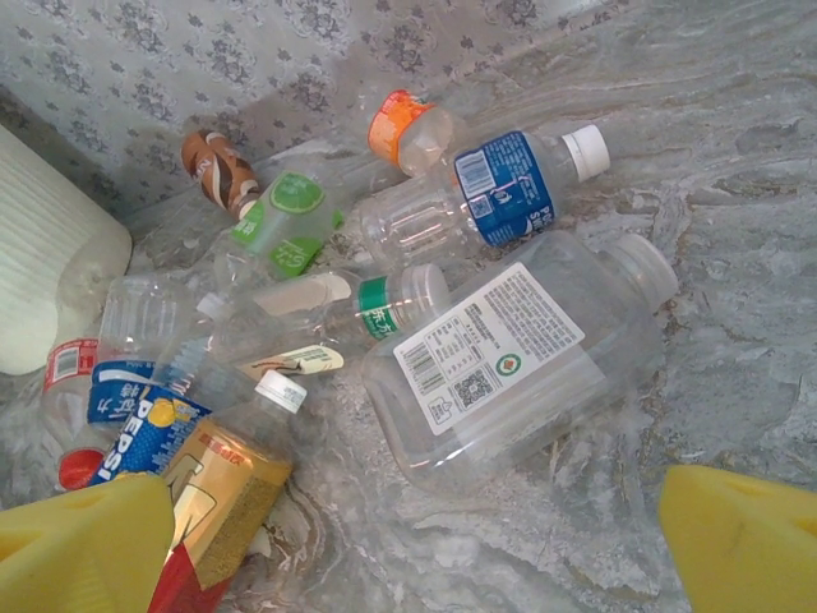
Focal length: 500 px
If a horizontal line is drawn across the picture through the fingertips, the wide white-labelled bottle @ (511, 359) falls above it.
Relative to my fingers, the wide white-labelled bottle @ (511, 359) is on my right.
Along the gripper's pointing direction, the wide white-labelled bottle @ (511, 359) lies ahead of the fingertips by 0.137 m.
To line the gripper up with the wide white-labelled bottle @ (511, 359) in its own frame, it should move 0.048 m to the right and 0.053 m down.
